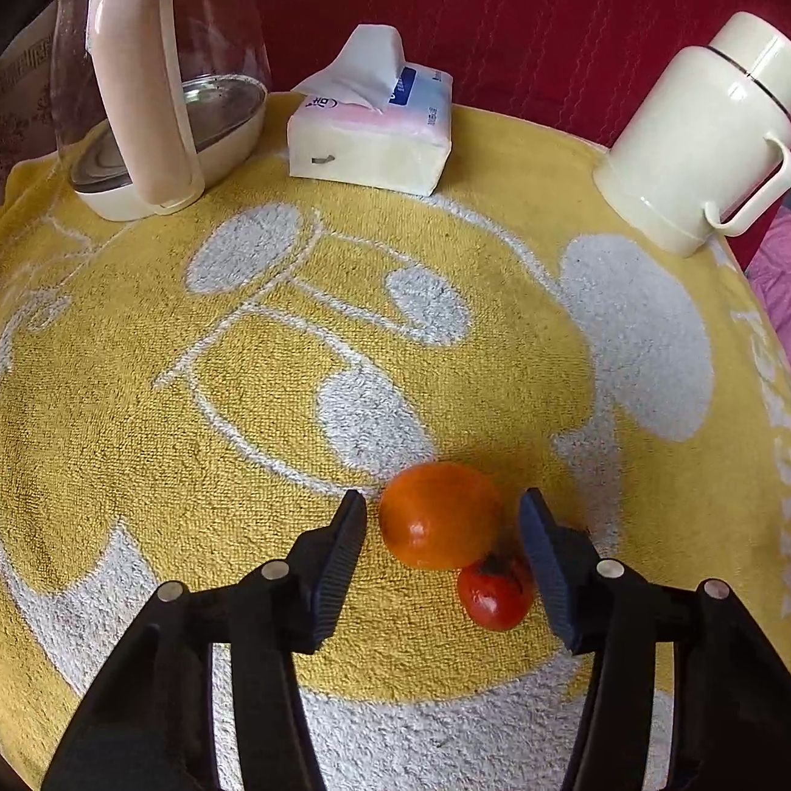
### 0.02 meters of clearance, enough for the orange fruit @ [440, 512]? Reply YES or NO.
NO

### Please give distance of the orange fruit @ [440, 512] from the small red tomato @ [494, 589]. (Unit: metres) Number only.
0.034

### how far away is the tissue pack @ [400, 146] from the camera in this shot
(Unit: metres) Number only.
0.173

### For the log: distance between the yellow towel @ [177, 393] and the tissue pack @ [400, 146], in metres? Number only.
0.169

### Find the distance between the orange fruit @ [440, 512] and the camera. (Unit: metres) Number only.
0.108

